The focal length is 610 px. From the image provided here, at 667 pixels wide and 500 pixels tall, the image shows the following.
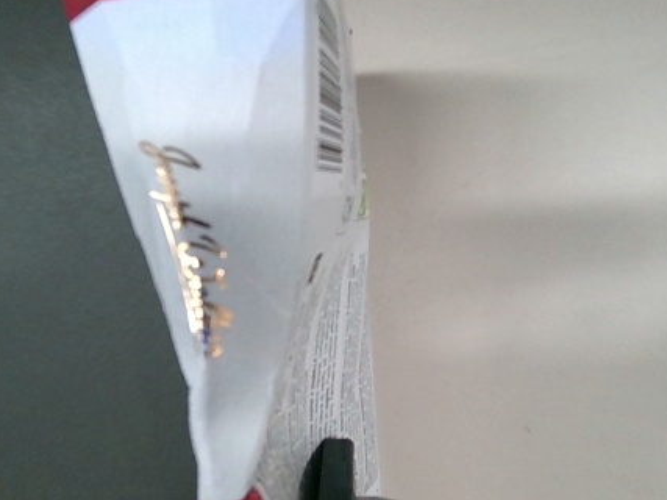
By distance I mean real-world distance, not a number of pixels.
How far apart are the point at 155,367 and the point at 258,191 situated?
0.189 m

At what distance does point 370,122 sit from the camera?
24.3cm

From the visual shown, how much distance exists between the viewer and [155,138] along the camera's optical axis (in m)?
0.087

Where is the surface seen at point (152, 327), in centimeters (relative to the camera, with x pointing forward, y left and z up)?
(25.6, 7.6, -3.3)

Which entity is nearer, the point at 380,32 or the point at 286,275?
the point at 286,275

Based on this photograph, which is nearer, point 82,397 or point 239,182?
point 239,182

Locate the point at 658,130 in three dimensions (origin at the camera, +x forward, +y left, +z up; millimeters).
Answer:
(243, -132, 48)

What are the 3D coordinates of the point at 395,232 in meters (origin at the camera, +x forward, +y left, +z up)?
(0.248, -0.026, 0.007)

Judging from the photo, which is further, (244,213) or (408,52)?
(408,52)

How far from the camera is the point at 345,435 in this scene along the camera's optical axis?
0.155 meters

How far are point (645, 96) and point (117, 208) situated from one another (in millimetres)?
218

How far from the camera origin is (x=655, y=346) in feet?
0.835

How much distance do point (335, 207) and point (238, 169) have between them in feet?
0.088

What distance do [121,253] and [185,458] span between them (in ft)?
0.306

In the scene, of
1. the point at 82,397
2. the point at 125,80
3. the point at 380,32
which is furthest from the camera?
the point at 82,397

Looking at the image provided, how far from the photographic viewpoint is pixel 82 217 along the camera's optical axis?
250 millimetres

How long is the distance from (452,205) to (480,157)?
0.073 ft

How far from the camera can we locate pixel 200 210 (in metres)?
0.088

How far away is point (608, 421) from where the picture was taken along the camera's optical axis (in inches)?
10.19

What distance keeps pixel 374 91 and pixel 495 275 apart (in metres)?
0.090

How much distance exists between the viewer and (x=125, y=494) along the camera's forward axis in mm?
266

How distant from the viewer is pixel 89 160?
9.72 inches

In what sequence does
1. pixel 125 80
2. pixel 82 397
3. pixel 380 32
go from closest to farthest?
pixel 125 80 → pixel 380 32 → pixel 82 397
